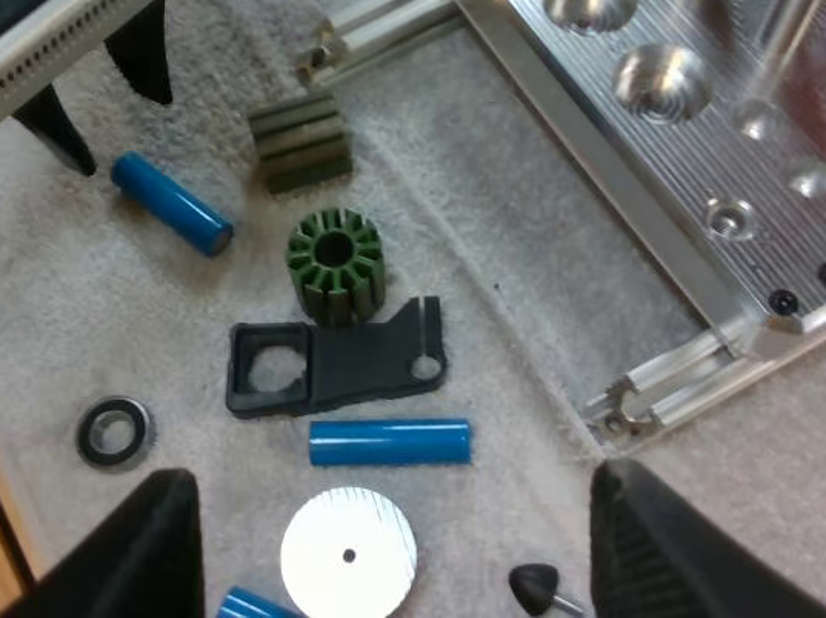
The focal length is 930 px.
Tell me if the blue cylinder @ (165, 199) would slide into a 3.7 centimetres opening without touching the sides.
Yes

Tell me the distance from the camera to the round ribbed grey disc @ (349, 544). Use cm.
34.4 centimetres

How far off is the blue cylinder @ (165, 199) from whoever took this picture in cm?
42.3 centimetres

